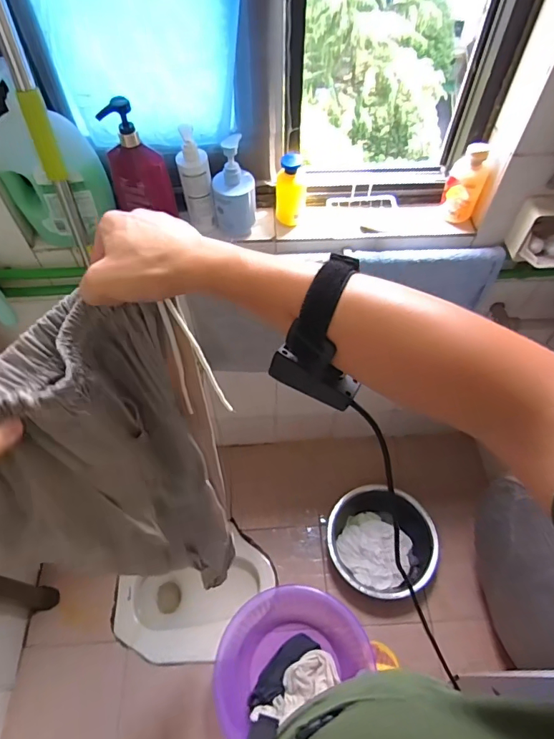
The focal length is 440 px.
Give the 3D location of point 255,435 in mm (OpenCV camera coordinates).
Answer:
(-85, 262, 1778)

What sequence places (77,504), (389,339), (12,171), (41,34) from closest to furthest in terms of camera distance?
(389,339), (77,504), (41,34), (12,171)

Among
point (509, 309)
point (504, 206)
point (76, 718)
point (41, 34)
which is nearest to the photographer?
point (41, 34)

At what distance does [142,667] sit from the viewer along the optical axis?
1.286 meters

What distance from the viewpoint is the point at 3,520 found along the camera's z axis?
353mm

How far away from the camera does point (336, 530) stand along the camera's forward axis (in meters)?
1.440

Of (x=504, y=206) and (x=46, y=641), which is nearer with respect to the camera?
(x=504, y=206)

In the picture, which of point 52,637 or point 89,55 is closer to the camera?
point 89,55

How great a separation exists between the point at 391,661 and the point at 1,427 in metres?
1.324

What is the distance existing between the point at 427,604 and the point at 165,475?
1.181 metres

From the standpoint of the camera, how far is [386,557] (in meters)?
1.342

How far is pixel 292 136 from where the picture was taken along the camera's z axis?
2.617 ft

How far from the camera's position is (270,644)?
1326mm

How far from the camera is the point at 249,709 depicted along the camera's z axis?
1.187 m

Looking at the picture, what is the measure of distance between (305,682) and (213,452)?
0.914m

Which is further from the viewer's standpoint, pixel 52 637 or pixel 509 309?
pixel 52 637

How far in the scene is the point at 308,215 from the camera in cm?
88.3

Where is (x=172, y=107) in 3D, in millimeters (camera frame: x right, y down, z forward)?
(-182, -454, 772)

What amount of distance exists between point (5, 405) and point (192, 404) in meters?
0.204

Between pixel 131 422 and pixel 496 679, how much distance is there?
930 millimetres

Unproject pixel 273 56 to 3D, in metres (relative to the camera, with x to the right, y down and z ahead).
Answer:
(-0.005, -0.485, 0.689)

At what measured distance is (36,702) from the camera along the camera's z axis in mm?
1225

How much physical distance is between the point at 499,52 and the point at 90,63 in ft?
2.156
